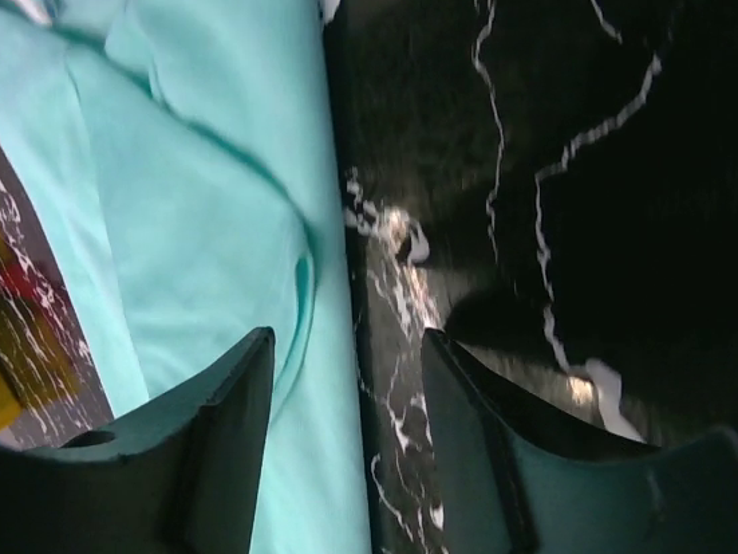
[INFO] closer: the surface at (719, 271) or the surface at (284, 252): The surface at (719, 271).
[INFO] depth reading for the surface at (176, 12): 15.3 cm.
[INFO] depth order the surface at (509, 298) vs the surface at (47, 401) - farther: The surface at (47, 401).
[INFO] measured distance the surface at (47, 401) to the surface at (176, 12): 51.3 cm.
